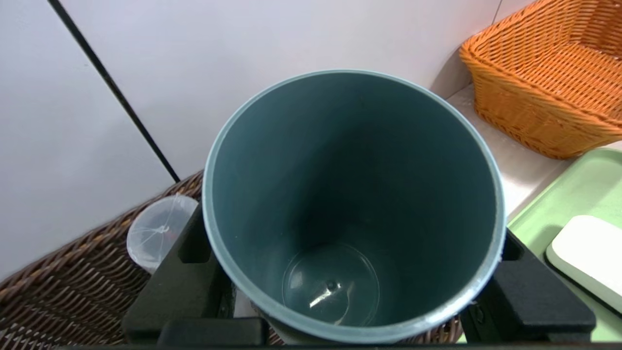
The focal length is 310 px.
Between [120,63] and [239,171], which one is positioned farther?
[120,63]

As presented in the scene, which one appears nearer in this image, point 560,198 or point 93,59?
point 93,59

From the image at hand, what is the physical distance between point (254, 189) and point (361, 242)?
0.237ft

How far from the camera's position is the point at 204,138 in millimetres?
239

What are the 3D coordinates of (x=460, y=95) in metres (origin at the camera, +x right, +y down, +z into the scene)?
(0.213, -0.116, 0.442)

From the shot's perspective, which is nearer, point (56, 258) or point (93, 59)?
point (93, 59)

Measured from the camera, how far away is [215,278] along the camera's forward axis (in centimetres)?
7.8

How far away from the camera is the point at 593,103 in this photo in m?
0.402

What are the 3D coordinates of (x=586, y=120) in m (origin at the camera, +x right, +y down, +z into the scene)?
(0.249, -0.051, 0.280)

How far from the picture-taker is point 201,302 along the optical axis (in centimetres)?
7.1

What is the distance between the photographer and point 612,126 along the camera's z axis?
0.271m

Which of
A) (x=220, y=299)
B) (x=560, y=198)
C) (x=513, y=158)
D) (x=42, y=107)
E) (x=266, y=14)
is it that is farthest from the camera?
(x=513, y=158)

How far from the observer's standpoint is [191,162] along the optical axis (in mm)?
246

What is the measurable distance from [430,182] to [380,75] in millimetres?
38

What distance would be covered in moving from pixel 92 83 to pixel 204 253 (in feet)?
0.468

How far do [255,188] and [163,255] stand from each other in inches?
2.98

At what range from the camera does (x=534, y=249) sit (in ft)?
0.970

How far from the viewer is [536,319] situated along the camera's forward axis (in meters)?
0.066

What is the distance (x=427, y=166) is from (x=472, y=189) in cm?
2.0

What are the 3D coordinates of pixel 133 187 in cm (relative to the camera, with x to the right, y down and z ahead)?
(-12.9, 0.8, 22.7)

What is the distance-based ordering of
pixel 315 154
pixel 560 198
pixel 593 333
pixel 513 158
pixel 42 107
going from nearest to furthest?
pixel 315 154, pixel 42 107, pixel 593 333, pixel 560 198, pixel 513 158

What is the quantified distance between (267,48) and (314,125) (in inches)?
5.56

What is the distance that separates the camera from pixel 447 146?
0.296ft
